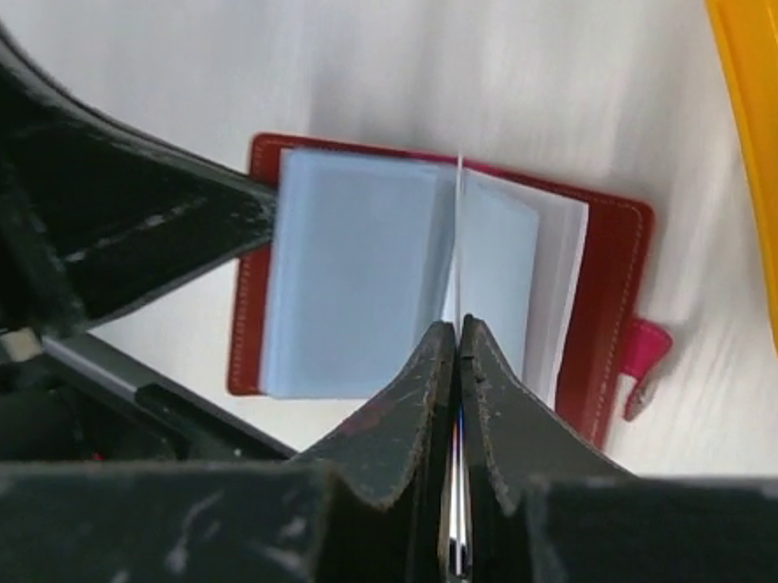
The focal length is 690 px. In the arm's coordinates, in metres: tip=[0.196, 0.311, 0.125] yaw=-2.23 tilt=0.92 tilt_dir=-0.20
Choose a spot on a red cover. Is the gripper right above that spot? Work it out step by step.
Red cover: pixel (620, 225)
Where the gripper would land: (614, 279)
Error right in the image ~ 0.002 m
Error up in the image ~ 0.019 m
Image right, in the arm's axes = (cos(yaw), sin(yaw)) = (cos(-2.23), sin(-2.23)) = (-0.612, -0.790)
Image up, in the arm's axes = (-sin(yaw), cos(yaw)) = (0.790, -0.612)
Move = error right * image right + error up * image up = 0.002 * (-0.612, -0.790) + 0.019 * (0.790, -0.612) = (0.014, -0.013) m
Goal = tip + move = (0.196, 0.311) + (0.014, -0.013) = (0.210, 0.298) m
Length of the move = sqrt(0.014**2 + (-0.013)**2) = 0.019 m
Lined up (within 0.02 m)? 0.019 < 0.02, so yes
